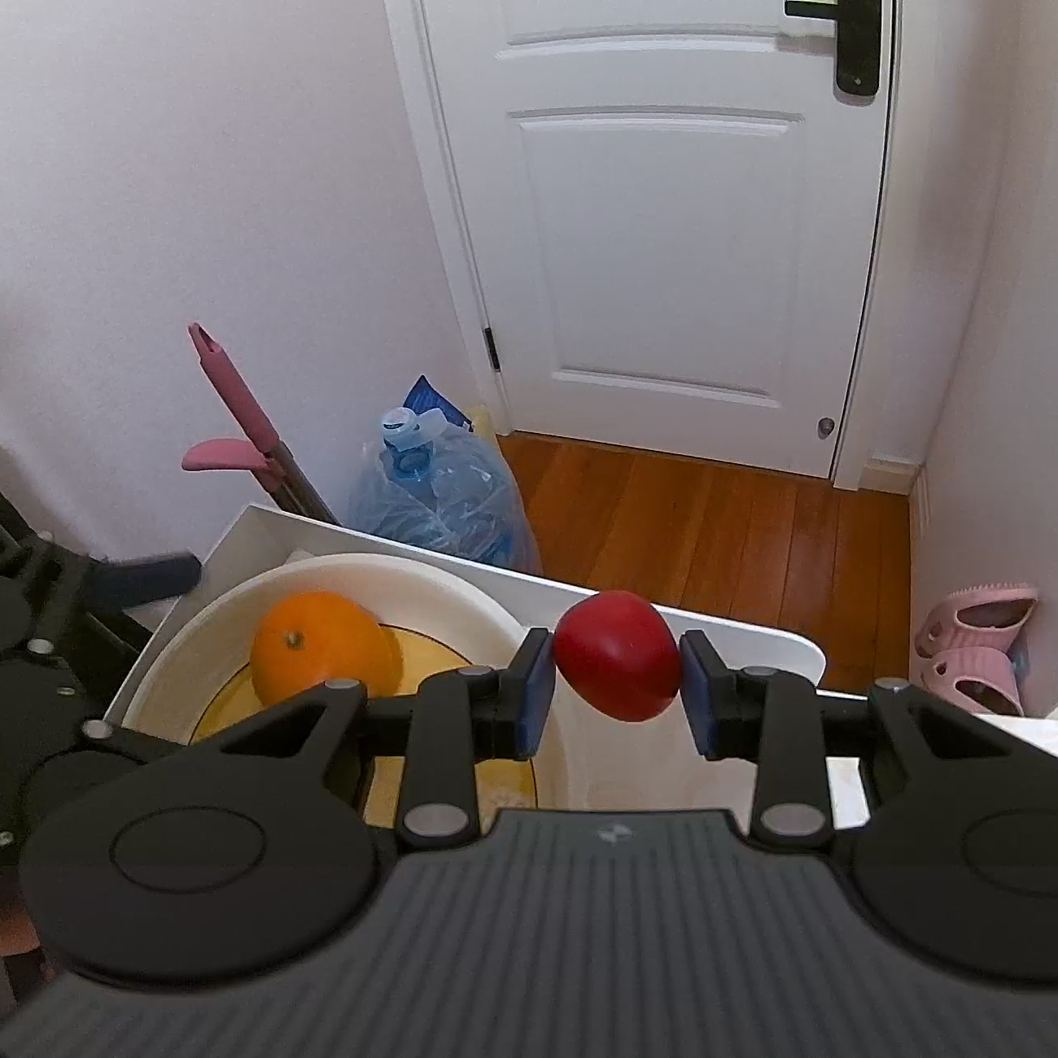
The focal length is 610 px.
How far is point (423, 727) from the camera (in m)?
0.079
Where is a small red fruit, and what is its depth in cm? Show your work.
Position in the image: (614, 648)
Edge pixels: (578, 603), (662, 710)
Apparent span = sqrt((662 - 578)^2 + (710 - 603)^2) = 136 px
Physical span: about 3.2 cm
Distance = focal length * physical span / apparent span = 610 * 3.2 / 136 = 14.4 cm
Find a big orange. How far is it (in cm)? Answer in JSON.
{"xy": [316, 637], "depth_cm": 20.0}
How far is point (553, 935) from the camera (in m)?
0.042
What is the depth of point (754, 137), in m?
0.807
